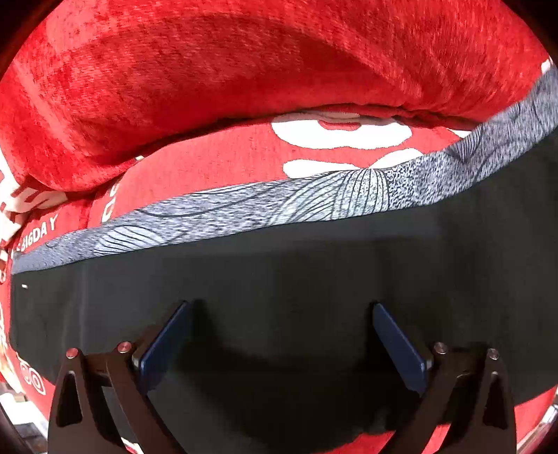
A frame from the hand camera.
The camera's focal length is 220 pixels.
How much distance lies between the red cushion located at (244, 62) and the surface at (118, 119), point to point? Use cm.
Roughly 12.0 cm.
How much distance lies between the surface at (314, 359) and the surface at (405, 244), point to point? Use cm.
Roughly 9.4 cm.
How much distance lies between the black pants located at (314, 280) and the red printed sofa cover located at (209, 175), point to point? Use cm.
Roughly 11.5 cm.
